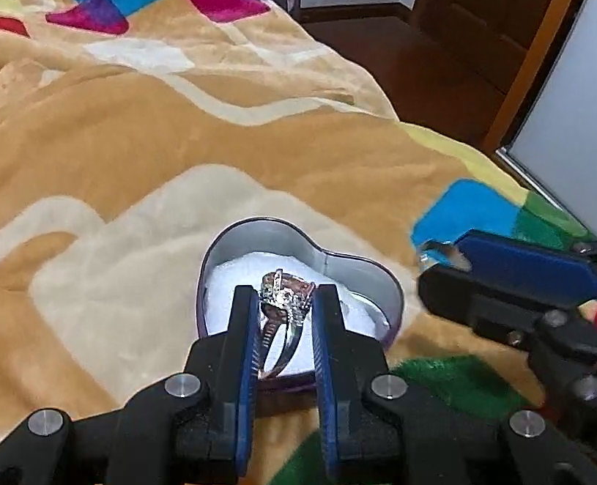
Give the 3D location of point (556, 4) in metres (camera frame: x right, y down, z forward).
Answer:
(0.664, -0.578, 0.887)

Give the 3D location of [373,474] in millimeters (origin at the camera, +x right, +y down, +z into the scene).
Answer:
(13, 41, 71)

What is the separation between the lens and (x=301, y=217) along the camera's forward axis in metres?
0.278

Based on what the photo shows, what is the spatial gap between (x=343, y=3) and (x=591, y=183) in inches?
53.82

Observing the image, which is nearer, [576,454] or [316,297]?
[576,454]

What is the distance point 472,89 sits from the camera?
173.6 cm

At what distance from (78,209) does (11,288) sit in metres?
0.063

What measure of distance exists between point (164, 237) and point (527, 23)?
184.7 centimetres

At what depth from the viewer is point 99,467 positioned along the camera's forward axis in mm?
67

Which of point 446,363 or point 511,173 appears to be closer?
point 446,363

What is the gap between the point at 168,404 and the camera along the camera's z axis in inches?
2.99

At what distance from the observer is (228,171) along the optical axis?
0.286 metres

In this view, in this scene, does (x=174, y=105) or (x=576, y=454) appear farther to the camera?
(x=174, y=105)

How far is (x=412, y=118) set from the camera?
1.493 meters

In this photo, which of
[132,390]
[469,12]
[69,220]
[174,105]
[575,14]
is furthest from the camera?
[469,12]

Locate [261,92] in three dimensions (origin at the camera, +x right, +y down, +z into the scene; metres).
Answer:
(-0.030, -0.121, 0.352)

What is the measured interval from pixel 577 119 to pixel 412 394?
122.8cm

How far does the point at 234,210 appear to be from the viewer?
0.274 metres

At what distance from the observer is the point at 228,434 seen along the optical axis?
0.242 feet

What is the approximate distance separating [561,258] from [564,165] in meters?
1.184

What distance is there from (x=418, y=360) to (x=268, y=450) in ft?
0.285

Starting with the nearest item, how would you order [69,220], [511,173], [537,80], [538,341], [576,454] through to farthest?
[576,454], [538,341], [69,220], [537,80], [511,173]

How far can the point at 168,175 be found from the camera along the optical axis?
0.269 m
